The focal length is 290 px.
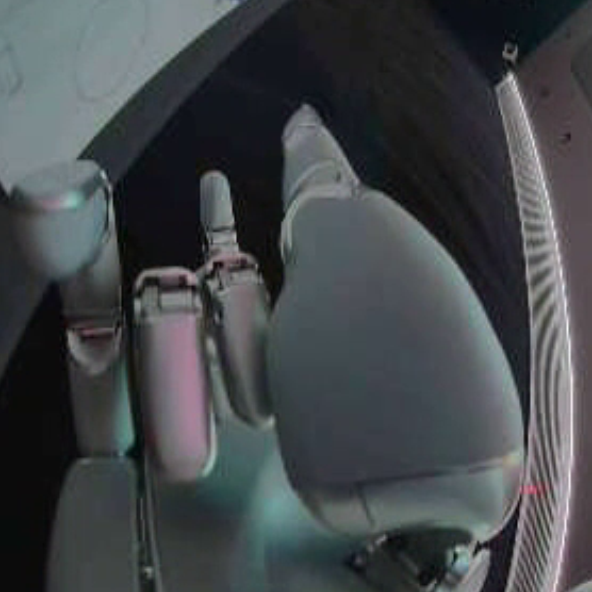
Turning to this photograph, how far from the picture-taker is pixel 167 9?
0.482ft

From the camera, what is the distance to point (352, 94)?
3.128 feet

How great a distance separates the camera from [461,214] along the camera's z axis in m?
1.084

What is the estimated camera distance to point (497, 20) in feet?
5.580

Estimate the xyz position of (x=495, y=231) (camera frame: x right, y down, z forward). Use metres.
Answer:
(0.982, -0.224, 1.198)

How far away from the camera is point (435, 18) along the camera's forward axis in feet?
5.809

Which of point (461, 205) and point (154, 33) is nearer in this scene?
point (154, 33)

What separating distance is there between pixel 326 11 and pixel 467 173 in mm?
927

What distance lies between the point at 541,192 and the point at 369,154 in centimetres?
131.7

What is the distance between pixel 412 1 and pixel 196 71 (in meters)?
2.367

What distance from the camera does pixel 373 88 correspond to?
103.0 centimetres

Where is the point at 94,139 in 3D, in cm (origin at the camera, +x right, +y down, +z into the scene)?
(-15.7, -9.2, 17.5)

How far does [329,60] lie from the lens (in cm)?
95.3

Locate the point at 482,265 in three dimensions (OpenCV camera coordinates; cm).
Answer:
(79.2, -8.2, 107.1)

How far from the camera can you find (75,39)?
0.303 ft

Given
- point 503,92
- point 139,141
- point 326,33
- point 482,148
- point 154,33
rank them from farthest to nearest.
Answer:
point 503,92 > point 482,148 > point 326,33 > point 139,141 > point 154,33

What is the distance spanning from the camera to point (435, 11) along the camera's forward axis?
6.033 ft

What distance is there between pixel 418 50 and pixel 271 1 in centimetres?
150.9

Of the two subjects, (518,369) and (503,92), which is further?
(503,92)

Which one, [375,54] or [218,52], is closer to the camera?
[218,52]

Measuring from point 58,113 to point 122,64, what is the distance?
0.055 meters

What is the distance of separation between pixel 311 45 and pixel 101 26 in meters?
1.075

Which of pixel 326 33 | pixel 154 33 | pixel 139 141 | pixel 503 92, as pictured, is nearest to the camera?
pixel 154 33
